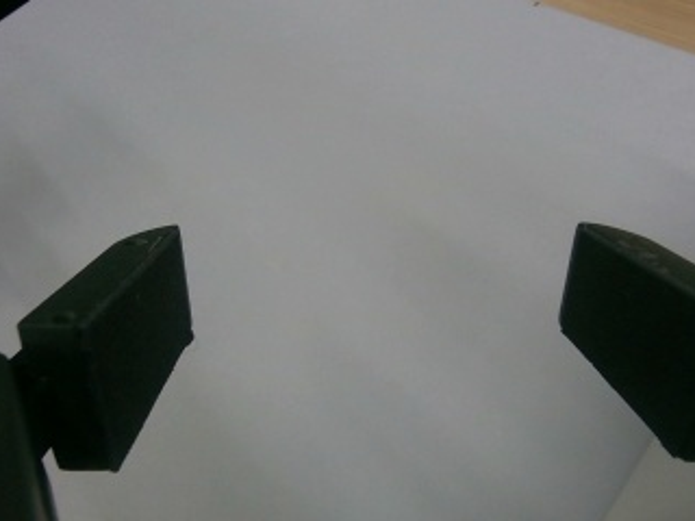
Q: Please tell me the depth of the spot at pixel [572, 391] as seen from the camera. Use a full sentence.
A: In camera coordinates, the spot at pixel [572, 391] has a depth of 20.3 cm.
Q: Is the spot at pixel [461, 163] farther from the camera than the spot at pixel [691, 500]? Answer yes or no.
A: Yes.
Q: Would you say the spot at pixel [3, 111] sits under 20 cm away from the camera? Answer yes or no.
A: No.
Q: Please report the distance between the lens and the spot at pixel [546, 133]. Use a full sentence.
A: The camera is separated from the spot at pixel [546, 133] by 27.1 cm.
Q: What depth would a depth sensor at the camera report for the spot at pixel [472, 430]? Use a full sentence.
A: The spot at pixel [472, 430] sits 20.2 cm from the camera.
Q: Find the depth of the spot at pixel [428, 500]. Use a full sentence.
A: The spot at pixel [428, 500] appears at a camera distance of 19.2 cm.
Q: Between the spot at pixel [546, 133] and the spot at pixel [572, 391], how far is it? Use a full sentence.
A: The distance from the spot at pixel [572, 391] to the spot at pixel [546, 133] is 14.8 cm.
